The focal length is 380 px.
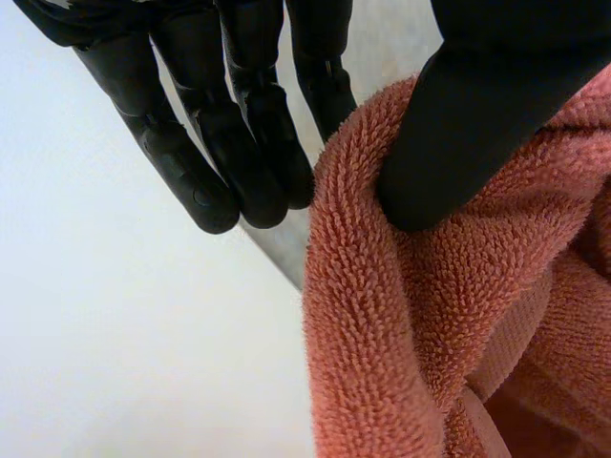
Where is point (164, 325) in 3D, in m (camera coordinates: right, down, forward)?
(-0.194, 0.128, 0.511)

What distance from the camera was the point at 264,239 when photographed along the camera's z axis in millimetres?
588

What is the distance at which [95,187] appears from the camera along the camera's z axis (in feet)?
1.63

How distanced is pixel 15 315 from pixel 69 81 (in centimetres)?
30.7

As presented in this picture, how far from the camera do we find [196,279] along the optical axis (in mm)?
532

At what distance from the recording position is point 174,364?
510 millimetres

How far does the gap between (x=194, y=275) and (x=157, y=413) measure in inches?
7.46

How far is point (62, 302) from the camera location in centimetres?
47.1

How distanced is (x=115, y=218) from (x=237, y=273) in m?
0.18

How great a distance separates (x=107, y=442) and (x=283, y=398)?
9.28 inches

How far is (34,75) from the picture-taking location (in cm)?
47.8

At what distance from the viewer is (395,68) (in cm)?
51.8

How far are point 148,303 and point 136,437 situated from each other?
0.569 ft

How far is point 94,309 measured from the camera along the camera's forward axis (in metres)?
0.48

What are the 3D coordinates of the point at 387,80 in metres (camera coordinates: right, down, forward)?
(0.114, -0.214, 0.526)

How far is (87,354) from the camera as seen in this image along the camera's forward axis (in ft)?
1.56

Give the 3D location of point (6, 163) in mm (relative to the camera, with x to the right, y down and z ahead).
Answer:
(-370, -85, 458)
